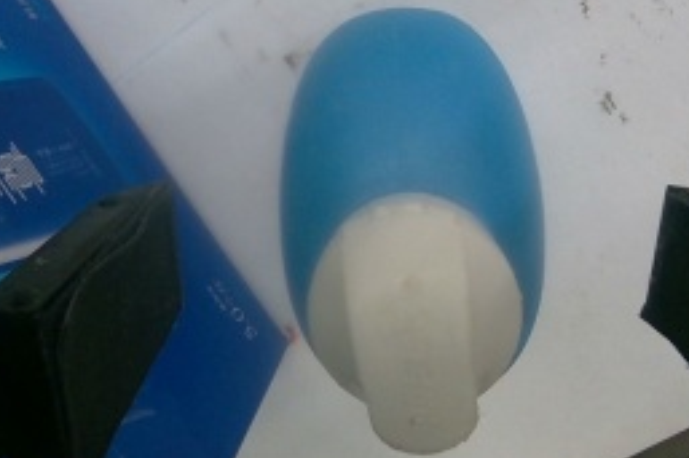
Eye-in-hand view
Is the white cap at x=414, y=309 down or up from the bottle, going by the image? Down
Is the white cap at x=414, y=309 narrower than 2cm or not? No
